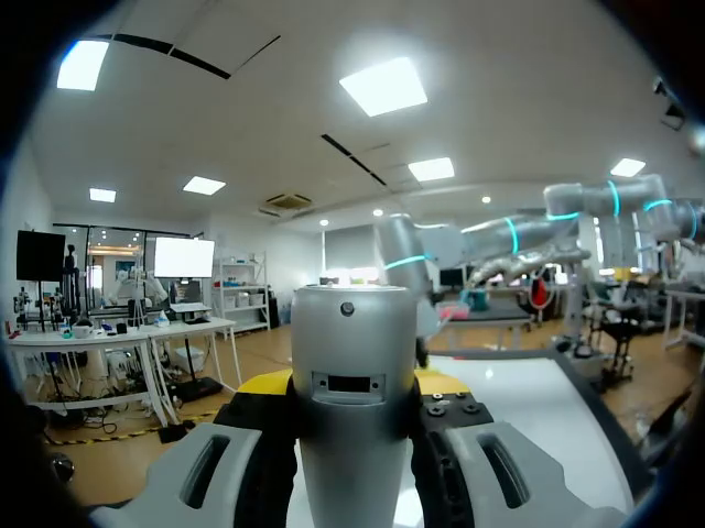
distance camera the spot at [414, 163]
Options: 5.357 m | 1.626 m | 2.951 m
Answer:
2.951 m
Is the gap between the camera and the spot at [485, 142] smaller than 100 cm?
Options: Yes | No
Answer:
No
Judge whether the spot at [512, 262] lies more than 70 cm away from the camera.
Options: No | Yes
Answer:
Yes
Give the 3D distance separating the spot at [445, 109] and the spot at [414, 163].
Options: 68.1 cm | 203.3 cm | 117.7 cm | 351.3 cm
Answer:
117.7 cm
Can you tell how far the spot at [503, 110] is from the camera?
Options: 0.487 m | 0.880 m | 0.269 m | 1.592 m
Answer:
1.592 m
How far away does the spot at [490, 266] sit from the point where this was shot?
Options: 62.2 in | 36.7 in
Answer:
62.2 in
